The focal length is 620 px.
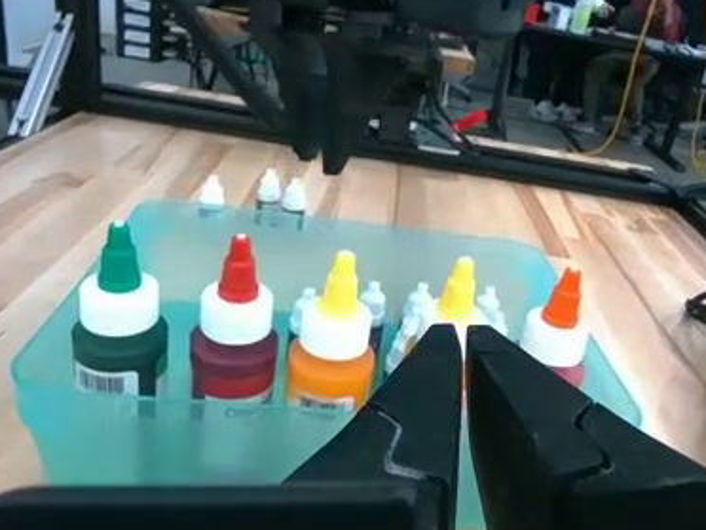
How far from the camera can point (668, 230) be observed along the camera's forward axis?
0.647 metres

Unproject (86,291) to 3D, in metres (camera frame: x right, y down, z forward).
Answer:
(-0.093, 0.009, 0.226)

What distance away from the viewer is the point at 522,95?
3.587 meters

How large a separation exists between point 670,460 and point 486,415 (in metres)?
0.031

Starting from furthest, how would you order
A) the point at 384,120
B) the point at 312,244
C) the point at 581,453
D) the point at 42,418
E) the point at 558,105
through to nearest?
the point at 558,105, the point at 384,120, the point at 312,244, the point at 42,418, the point at 581,453

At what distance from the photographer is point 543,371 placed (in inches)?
3.30

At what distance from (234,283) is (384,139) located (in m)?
0.532

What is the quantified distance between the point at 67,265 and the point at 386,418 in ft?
1.371

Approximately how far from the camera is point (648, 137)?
361.6cm

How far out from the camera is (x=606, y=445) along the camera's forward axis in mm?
64

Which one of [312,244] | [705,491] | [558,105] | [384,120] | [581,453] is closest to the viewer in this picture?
[705,491]

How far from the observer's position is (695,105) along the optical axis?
3.457 m

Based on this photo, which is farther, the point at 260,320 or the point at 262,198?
the point at 262,198

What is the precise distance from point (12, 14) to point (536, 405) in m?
3.325

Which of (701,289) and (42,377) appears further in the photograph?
(701,289)

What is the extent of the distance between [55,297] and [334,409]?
0.838 feet

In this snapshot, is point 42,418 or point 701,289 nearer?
point 42,418

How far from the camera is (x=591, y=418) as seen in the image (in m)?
0.070

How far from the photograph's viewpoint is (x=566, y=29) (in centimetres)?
313.5

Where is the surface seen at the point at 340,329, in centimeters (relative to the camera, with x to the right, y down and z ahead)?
(-0.4, 2.4, 23.4)

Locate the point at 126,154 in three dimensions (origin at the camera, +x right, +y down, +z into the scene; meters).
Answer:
(-0.227, -0.112, 0.647)

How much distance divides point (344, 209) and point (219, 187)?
0.114 m

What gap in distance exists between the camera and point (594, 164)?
2.527 ft
